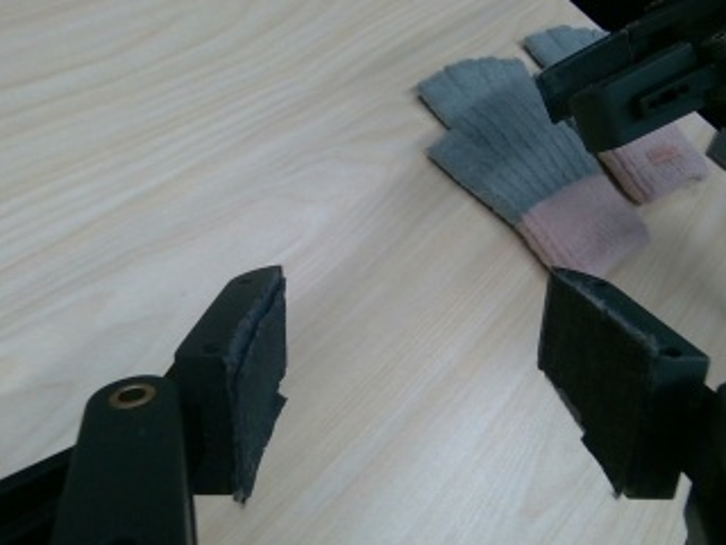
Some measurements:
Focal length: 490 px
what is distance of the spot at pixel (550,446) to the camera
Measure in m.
0.23 m
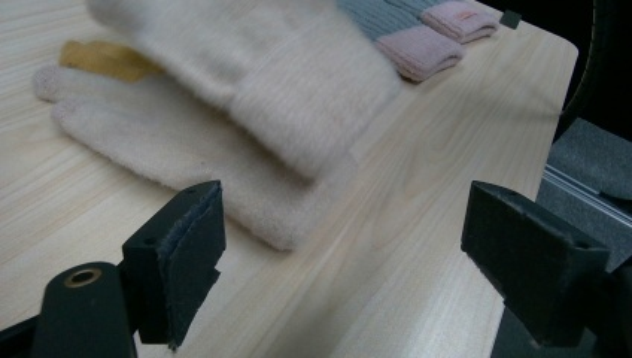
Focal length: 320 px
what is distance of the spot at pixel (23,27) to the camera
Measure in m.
0.23 m
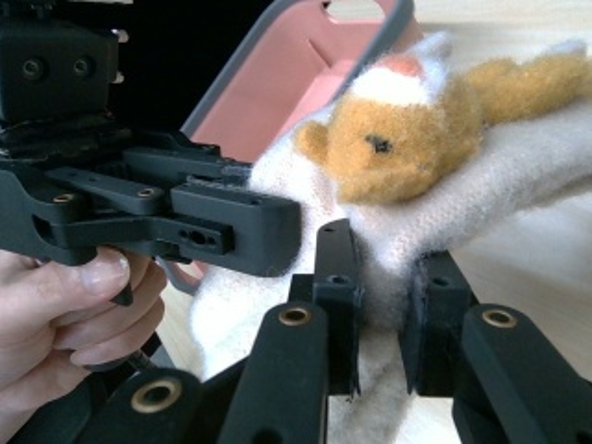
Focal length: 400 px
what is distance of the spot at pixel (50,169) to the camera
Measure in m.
0.16 m
